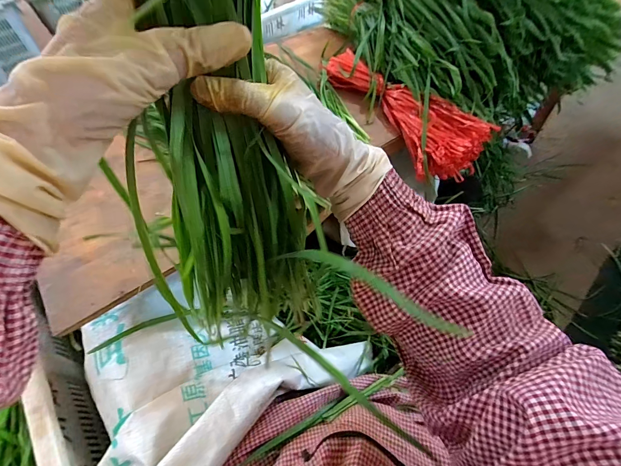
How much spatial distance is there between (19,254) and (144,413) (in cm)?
30.8

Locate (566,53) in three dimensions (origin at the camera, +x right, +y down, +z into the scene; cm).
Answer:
(42.2, -29.7, 52.0)

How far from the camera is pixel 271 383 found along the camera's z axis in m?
0.382

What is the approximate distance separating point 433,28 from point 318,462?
65.8 cm

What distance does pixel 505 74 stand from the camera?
1.635 ft

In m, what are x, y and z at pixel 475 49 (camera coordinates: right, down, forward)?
(0.262, -0.291, 0.500)

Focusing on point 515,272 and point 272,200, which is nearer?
point 272,200

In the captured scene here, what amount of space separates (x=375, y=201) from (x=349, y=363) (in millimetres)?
353

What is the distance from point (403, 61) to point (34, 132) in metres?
0.561

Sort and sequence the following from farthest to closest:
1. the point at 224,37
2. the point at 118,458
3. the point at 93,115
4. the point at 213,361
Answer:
the point at 213,361 → the point at 118,458 → the point at 224,37 → the point at 93,115

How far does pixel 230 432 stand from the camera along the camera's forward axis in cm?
34.6

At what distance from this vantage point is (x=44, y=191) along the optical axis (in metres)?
0.137

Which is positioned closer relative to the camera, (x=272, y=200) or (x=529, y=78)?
(x=272, y=200)

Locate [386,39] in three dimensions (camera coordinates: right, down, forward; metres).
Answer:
(0.140, -0.354, 0.575)

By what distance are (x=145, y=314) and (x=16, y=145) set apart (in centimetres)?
37.4

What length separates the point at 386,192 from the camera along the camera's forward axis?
23.4 cm

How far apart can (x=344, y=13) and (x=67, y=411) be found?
0.900 metres

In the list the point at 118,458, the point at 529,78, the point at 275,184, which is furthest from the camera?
the point at 529,78

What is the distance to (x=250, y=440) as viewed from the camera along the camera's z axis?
0.366 metres

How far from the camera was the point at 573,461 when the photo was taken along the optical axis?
16.9 cm

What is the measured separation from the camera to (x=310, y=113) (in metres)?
0.216

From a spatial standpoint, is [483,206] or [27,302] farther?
[483,206]

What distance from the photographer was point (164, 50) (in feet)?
0.494
